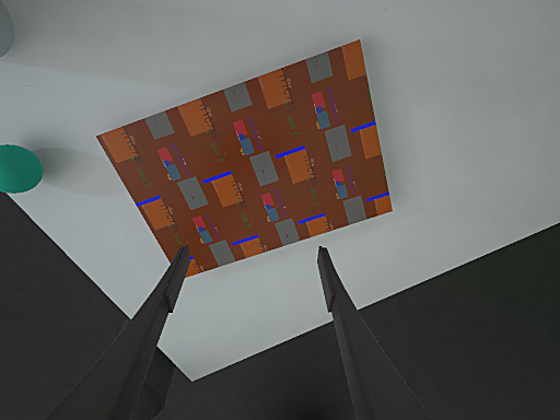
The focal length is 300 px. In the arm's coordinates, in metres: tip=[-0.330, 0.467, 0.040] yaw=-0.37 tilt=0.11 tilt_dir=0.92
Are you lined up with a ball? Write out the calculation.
Ball: at (19, 170)
Where the gripper would land: (255, 193)
Error right in the image ≈ -0.180 m
Error up in the image ≈ 0.024 m
Image right, in the arm's axes = (cos(yaw), sin(yaw)) = (cos(-0.37), sin(-0.37)) = (0.932, -0.362)
Image up, in the arm's axes = (-sin(yaw), cos(yaw)) = (0.362, 0.932)
Move = error right * image right + error up * image up = -0.180 * (0.932, -0.362) + 0.024 * (0.362, 0.932) = (-0.159, 0.088) m
Target = tip + move = (-0.330, 0.467) + (-0.159, 0.088) = (-0.489, 0.555) m
Length of the move = sqrt((-0.159)^2 + 0.088^2) = 0.182 m
Lined up (within 0.02 m)? 0.182 >= 0.02, so no
